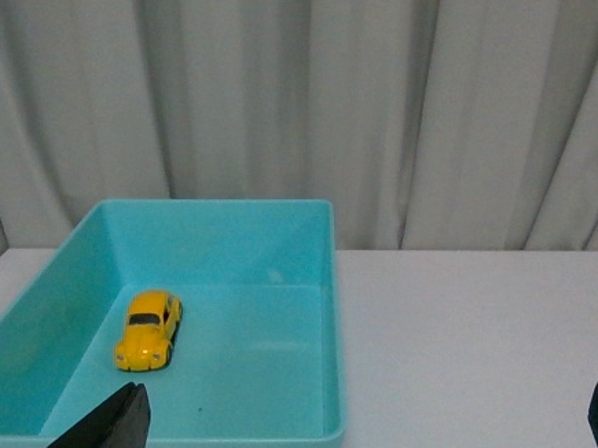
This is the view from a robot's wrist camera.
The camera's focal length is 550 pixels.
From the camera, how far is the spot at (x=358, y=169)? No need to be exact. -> 62 centimetres.
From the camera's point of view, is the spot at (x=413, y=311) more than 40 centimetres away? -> Yes.
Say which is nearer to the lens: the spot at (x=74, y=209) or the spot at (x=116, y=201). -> The spot at (x=116, y=201).
